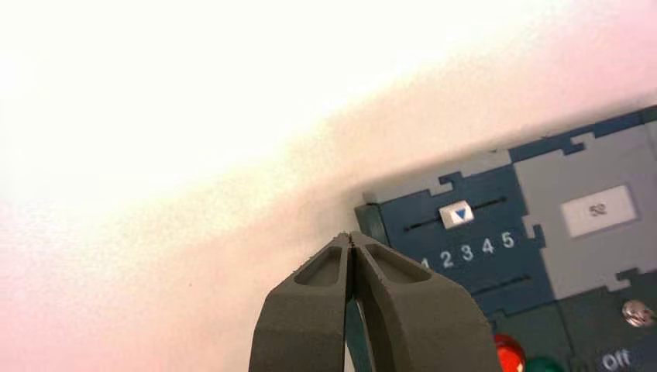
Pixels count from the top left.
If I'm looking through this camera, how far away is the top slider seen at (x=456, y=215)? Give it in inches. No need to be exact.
9 inches

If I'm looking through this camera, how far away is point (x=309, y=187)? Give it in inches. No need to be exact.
12 inches

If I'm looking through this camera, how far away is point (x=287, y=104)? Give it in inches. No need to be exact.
13 inches

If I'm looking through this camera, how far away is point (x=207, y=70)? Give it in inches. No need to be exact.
13 inches

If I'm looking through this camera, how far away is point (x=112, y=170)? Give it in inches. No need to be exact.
12 inches

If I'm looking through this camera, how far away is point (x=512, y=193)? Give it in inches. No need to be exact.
9 inches

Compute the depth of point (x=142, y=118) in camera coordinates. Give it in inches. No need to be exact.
13 inches

